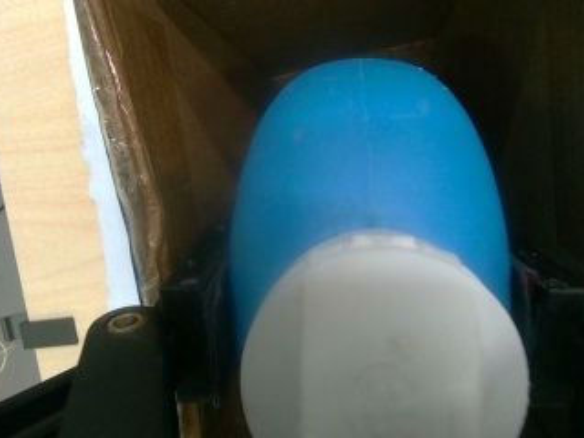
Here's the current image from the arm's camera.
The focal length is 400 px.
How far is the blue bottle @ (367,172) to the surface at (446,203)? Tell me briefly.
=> Approximately 1.6 centimetres.
